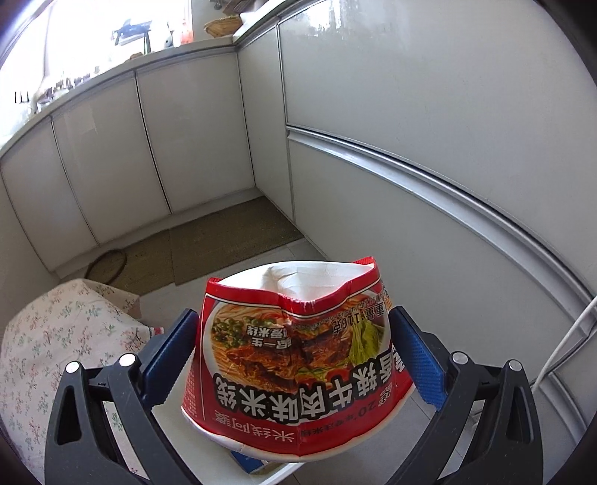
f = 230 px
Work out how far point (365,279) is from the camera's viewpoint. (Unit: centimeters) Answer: Point (365,279) sits about 9.2 cm away.
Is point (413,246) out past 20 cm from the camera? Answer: Yep
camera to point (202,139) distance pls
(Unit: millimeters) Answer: Point (202,139) sits about 780 mm away.
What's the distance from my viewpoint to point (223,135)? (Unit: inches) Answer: I'd estimate 31.8 in.
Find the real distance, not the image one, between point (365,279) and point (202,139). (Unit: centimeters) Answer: Around 90.0 cm.
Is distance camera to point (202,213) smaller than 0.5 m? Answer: Nope
